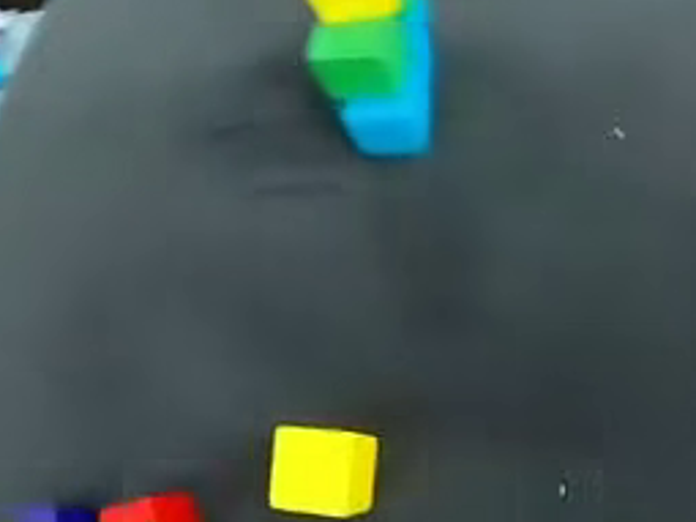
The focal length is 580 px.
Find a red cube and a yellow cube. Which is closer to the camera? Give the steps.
Red cube: at (167, 517), depth ≈ 22.3 cm
Yellow cube: at (326, 465), depth ≈ 19.8 cm
Depths: 19.8 < 22.3
Closer to the camera: yellow cube
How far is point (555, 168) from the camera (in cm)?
22.9
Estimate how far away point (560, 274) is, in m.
0.218
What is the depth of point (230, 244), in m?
0.267
